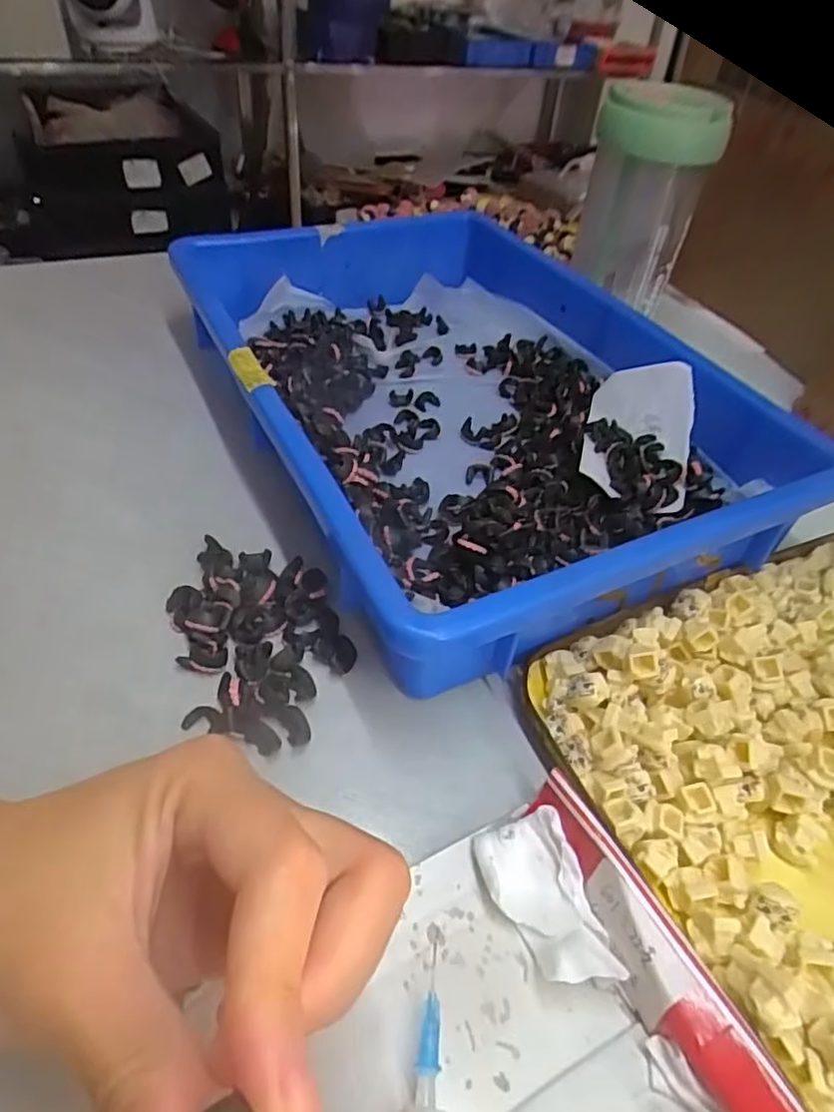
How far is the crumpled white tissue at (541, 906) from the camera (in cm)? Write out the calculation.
Edge pixels: (508, 822), (580, 984)
Real span ~ 5.7 cm
Apparent span = sqrt((580 - 508)**2 + (984 - 822)**2) = 177 px
Focal length ~ 640 px
Distance = focal length * real span / apparent span = 640 * 5.7 / 177 = 20.6 cm
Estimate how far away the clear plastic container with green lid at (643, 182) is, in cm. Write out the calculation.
Edge pixels: (690, 85), (607, 291)
Real span ~ 15.6 cm
Apparent span = sqrt((690 - 607)**2 + (291 - 85)**2) = 222 px
Distance = focal length * real span / apparent span = 640 * 15.6 / 222 = 45.0 cm
